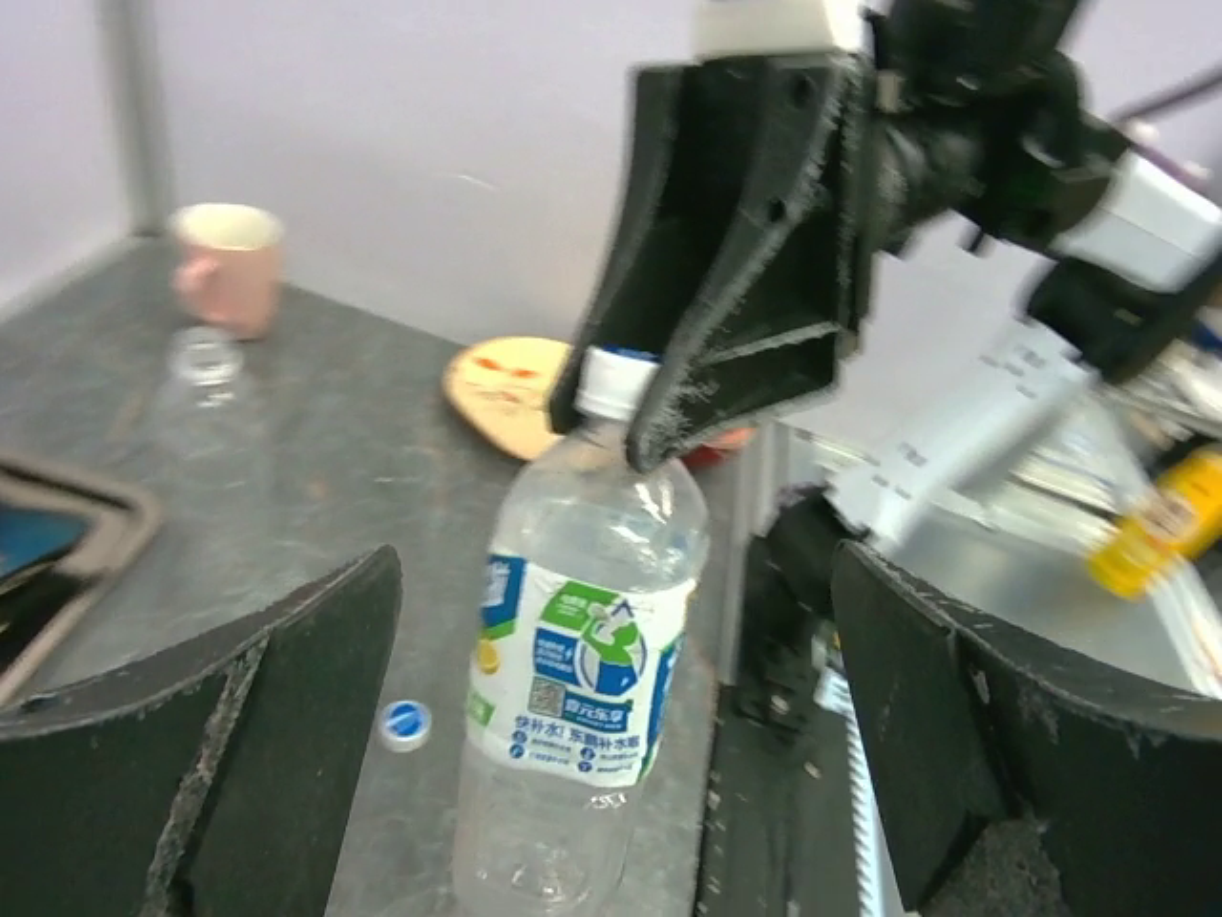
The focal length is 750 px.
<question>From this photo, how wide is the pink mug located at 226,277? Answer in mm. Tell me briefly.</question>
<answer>That'd be about 94 mm.</answer>
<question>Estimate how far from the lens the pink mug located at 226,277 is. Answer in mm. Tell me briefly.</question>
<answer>The depth is 674 mm.</answer>
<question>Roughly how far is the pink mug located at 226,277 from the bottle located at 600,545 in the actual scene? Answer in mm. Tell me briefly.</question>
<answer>Just about 608 mm.</answer>
